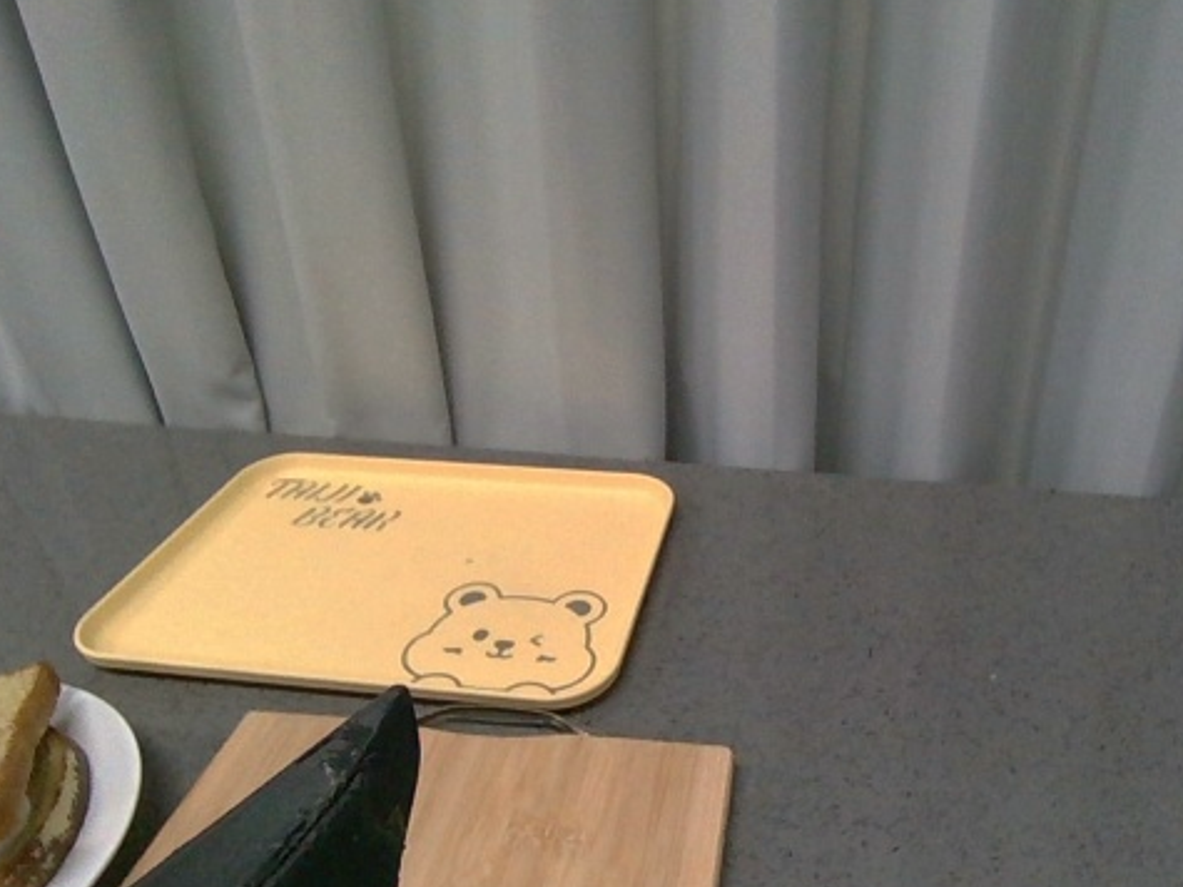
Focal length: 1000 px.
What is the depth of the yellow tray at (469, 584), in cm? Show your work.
Physical size ≈ 30.7 cm
Opposite edges: (145, 559), (642, 594)
Size in the image = √((642 − 145)² + (594 − 559)²) = 498 px
Distance = focal length × physical size ÷ size in the image = 1000 × 30.7 ÷ 498 = 61.6 cm
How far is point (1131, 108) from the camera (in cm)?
59.7
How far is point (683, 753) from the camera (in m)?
0.454
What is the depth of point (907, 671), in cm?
52.5
